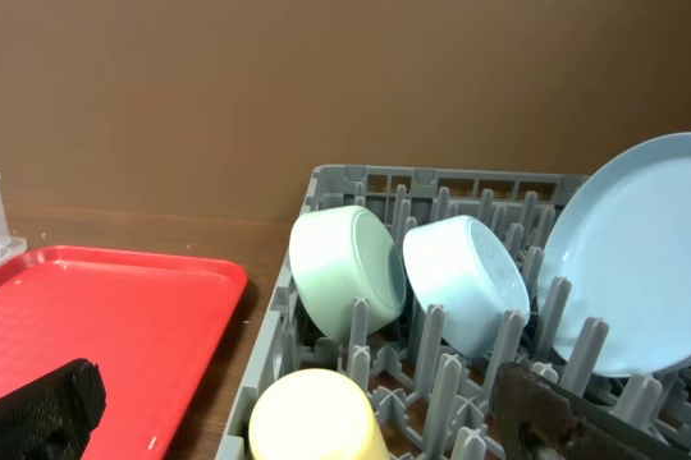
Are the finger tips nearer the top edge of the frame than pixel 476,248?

no

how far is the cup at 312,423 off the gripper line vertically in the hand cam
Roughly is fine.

down: 8 centimetres

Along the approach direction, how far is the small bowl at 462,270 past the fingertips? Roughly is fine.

19 centimetres

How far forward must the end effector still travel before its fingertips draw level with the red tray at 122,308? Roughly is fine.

29 centimetres

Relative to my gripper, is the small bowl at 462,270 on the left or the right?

right

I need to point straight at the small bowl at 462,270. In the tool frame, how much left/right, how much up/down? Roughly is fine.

right: 12 centimetres, down: 8 centimetres

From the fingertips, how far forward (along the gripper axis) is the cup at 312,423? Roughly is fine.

6 centimetres

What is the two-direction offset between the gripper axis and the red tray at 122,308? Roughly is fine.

left: 19 centimetres, down: 19 centimetres

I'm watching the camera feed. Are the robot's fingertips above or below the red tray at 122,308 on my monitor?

below

